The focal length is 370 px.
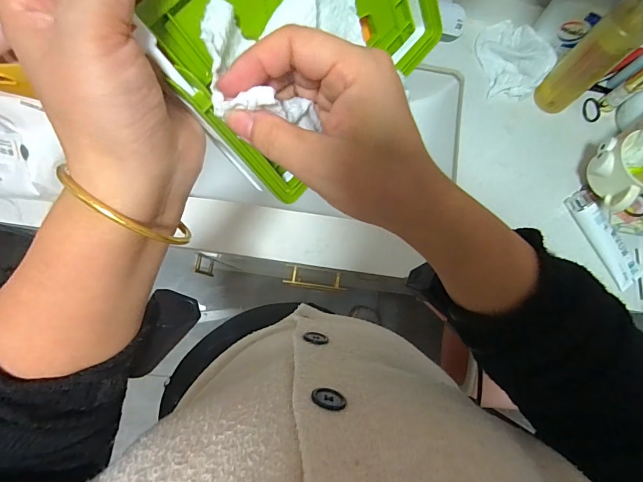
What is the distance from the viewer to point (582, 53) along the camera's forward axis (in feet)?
1.65

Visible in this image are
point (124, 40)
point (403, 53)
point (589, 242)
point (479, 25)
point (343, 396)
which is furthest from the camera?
point (479, 25)

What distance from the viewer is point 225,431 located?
0.19 metres

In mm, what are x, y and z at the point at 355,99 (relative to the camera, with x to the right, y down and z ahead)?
(16, -62, 162)

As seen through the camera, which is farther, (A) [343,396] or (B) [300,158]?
(A) [343,396]

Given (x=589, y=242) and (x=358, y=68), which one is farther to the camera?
(x=589, y=242)

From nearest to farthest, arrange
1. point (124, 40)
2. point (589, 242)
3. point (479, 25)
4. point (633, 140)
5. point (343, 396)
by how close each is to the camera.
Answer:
point (124, 40)
point (343, 396)
point (633, 140)
point (589, 242)
point (479, 25)

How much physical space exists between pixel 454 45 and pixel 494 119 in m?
0.16

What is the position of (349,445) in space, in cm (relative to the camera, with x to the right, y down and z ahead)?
(1.5, 10.3, 18.7)

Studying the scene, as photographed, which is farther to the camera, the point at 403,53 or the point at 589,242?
the point at 589,242

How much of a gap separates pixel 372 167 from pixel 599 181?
562 mm

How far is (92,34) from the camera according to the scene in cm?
14.1

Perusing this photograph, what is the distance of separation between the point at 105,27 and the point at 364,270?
0.45 metres

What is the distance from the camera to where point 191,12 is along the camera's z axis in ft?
0.62

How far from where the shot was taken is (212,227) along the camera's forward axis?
56.9cm

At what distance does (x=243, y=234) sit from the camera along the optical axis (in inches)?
22.74

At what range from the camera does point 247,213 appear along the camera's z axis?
0.59 meters

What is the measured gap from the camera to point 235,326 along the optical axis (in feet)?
1.72

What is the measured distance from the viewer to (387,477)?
0.17 m

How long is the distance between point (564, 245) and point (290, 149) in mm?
585

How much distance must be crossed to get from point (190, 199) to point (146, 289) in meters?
0.37

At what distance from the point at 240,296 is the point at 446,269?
1.28 metres

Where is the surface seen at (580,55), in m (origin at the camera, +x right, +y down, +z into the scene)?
(0.378, -0.271, 0.507)
